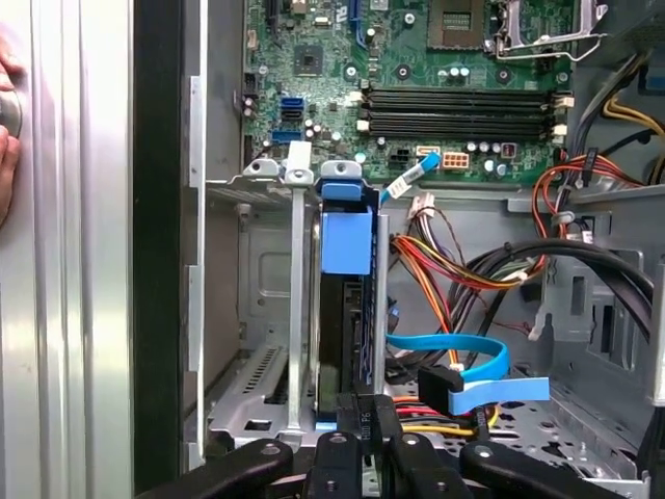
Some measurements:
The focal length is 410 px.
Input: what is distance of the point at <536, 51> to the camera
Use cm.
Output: 30.1 centimetres
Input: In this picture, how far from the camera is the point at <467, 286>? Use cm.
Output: 27.5 centimetres
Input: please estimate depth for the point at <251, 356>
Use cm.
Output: 29.5 centimetres
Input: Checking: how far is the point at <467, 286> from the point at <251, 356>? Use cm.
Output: 15.8 centimetres
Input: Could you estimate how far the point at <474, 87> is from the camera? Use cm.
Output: 30.6 centimetres
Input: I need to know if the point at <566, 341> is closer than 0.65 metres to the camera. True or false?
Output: true
